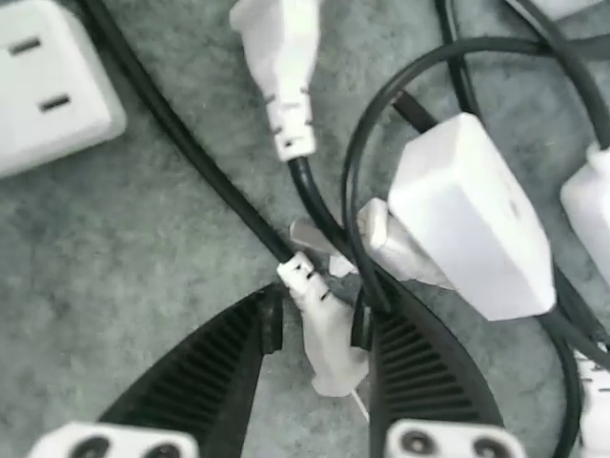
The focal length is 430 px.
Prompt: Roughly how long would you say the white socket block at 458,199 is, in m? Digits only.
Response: 0.055

